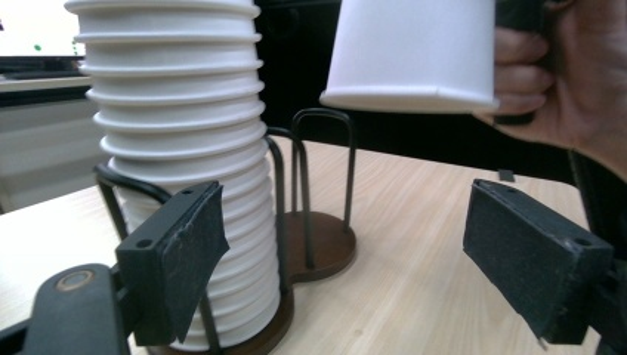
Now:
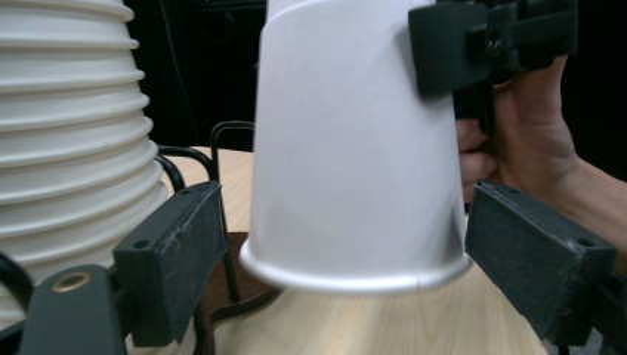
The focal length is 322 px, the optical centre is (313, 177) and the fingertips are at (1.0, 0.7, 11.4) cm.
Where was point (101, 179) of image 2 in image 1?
[233, 146]
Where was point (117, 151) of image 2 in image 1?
[244, 124]
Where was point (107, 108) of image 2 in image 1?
[241, 89]
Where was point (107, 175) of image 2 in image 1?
[236, 143]
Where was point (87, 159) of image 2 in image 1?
[226, 128]
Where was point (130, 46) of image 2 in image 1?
[255, 39]
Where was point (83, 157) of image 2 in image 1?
[224, 127]
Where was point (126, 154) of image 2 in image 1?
[249, 128]
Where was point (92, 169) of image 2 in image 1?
[228, 137]
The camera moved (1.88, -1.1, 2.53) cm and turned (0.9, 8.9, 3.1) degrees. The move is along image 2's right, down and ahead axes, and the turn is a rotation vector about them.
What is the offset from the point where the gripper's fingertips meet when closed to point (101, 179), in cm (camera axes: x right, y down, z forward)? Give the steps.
Match in image 1: (233, 146)
Lens distortion: small
With the camera's turn undone = (233, 146) rotated by (-0.9, -8.9, -3.1) degrees = (176, 156)
Disparity in x = 176 - 101 = 75 px
Pixels from centre = 176 - 313 = -137 px
Depth = (focal length * move right - pixels from centre * move ahead) / disparity = (322 * 1.88 - (-137) * 2.53) / 75 = (605.36 - (-346.61)) / 75 = 951.97 / 75 = 12.7 cm
Right of the camera = (x - centre x) * depth / focal length = (101 - 313) * 12.7 / 322 = -8.4 cm
Down from the camera = (y - centre y) * depth / focal length = (179 - 177) * 12.7 / 322 = 0.1 cm
From the fingertips = (right, down, depth) - fingertips = (-8.4, 0.1, 12.7) - (1.0, 0.7, 11.4) = (-9.4, -0.6, 1.3) cm
Between the fingers? no
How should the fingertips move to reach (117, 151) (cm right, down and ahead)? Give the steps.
Match in image 1: (244, 124)
Lens distortion: small
With the camera's turn undone = (244, 124) rotated by (-0.9, -8.9, -3.1) degrees = (187, 132)
Disparity in x = 187 - 117 = 70 px
Pixels from centre = 187 - 313 = -126 px
Depth = (focal length * move right - pixels from centre * move ahead) / disparity = (322 * 1.88 - (-126) * 2.53) / 70 = (605.36 - (-318.78)) / 70 = 924.14 / 70 = 13.2 cm
Right of the camera = (x - centre x) * depth / focal length = (117 - 313) * 13.2 / 322 = -8.0 cm
Down from the camera = (y - centre y) * depth / focal length = (151 - 177) * 13.2 / 322 = -1.1 cm
From the fingertips = (right, down, depth) - fingertips = (-8.0, -1.1, 13.2) - (1.0, 0.7, 11.4) = (-9.0, -1.8, 1.8) cm
Between the fingers? no
